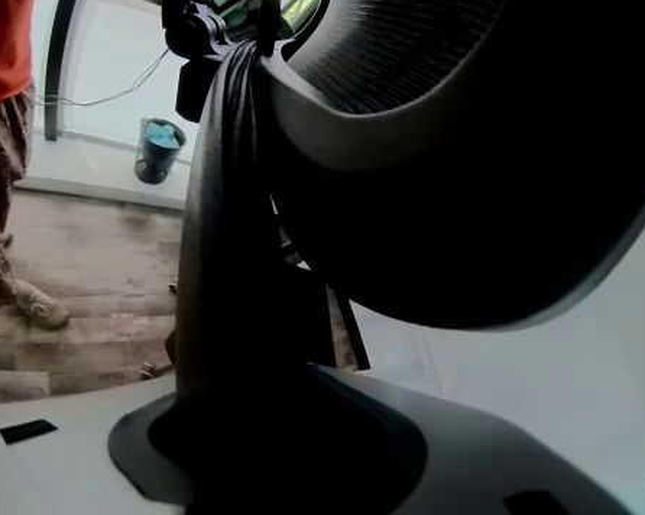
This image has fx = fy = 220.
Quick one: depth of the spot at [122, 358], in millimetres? About 559 mm.
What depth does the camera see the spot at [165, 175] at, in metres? About 0.898 m.
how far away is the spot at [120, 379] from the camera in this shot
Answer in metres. About 0.522 m.
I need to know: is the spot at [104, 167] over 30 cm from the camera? Yes.
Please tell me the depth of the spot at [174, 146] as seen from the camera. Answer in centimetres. About 77.9 cm.
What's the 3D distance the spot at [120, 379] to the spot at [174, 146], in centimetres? About 101.5 cm.
